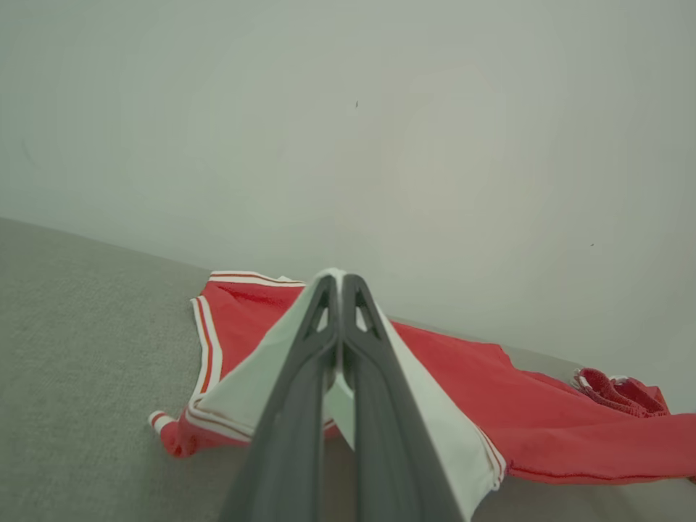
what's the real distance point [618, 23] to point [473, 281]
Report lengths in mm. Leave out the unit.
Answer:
490
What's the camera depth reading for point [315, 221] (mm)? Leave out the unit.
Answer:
562
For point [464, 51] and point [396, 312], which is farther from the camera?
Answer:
point [396, 312]
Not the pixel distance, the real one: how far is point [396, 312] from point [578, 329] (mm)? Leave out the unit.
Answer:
452
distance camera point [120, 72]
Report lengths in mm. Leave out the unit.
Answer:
417
